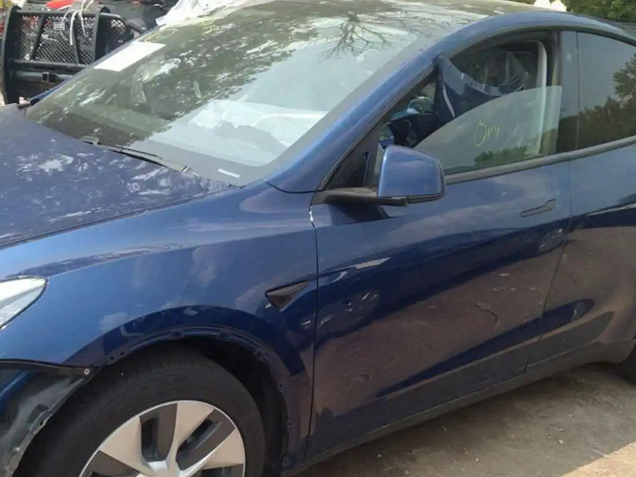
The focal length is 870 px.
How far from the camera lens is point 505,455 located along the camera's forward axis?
3.50 m

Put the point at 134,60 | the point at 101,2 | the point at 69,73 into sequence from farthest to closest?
the point at 101,2, the point at 69,73, the point at 134,60

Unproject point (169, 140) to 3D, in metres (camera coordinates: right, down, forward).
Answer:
(-0.48, -0.32, 2.81)

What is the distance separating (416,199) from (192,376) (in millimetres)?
848

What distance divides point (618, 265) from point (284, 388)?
1738 mm

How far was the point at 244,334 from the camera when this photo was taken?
234 cm

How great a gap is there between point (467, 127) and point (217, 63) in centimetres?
92

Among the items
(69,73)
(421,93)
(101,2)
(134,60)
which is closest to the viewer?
(421,93)

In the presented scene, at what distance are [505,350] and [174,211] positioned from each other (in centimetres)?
147

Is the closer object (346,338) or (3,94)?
(346,338)

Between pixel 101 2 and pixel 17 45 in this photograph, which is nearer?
pixel 17 45

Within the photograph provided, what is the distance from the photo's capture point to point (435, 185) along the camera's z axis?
260cm

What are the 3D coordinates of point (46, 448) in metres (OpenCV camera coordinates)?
(-0.66, 0.51, 2.04)

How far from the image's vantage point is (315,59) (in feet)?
10.0

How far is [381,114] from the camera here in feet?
9.02

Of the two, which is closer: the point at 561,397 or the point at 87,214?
the point at 87,214

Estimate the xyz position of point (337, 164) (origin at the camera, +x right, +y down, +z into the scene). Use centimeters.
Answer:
(6, -22, 264)

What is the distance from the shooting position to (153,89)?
3173mm

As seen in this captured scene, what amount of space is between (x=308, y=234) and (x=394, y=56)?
78 centimetres

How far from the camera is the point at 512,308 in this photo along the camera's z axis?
317cm

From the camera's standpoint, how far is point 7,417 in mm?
1985

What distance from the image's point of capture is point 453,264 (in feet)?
9.43

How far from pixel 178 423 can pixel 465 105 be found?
4.99 ft
